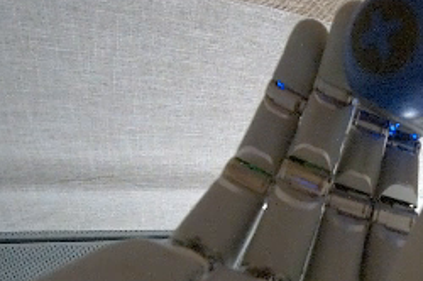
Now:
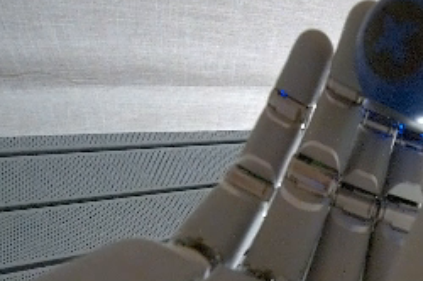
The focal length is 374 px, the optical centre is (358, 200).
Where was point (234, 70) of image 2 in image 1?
hidden
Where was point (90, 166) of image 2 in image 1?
hidden
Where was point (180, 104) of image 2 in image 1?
hidden
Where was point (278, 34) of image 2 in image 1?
hidden
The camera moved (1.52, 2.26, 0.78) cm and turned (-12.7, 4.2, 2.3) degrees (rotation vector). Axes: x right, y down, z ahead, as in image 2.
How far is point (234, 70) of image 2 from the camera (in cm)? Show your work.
Same point in image 1: hidden, so can't triangulate
Depth by eye ≈ 66.0 cm
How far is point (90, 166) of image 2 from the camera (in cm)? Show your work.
Same point in image 1: hidden, so can't triangulate
Depth by eye ≈ 129.3 cm
